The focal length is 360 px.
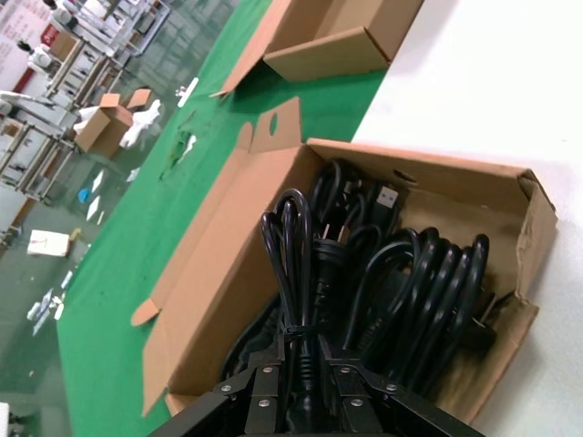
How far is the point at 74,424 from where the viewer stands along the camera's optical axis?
1.583 ft

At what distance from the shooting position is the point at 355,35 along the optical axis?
344 millimetres

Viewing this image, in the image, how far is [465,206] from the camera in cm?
24.3

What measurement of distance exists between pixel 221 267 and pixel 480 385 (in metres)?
0.215

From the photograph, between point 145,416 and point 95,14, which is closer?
point 145,416

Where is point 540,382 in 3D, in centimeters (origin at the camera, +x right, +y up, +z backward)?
(12.7, -8.4, -17.8)

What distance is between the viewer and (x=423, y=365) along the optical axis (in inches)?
7.53

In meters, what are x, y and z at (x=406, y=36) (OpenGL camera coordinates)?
(0.119, 0.183, -0.360)

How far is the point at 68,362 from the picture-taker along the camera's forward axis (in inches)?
23.23

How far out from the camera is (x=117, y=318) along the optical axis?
53.7cm

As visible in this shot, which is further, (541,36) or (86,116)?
(86,116)

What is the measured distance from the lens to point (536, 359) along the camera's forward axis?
183mm

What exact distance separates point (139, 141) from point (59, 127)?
4348 mm

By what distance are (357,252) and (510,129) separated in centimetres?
13.5

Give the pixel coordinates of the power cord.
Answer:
(296,274)

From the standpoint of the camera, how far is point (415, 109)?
1.019 ft

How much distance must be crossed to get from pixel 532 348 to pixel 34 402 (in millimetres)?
3480

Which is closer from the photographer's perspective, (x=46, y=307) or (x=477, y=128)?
(x=477, y=128)
